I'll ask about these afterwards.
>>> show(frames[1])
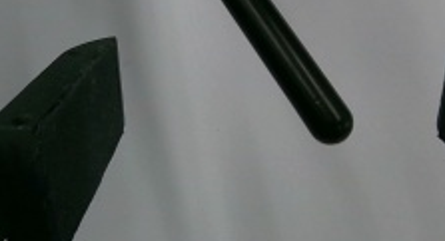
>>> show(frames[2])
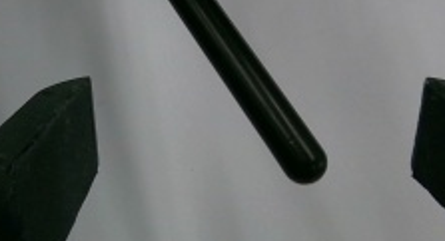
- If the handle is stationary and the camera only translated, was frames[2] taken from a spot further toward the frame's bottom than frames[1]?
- no
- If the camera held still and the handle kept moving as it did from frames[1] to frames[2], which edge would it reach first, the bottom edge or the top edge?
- the bottom edge
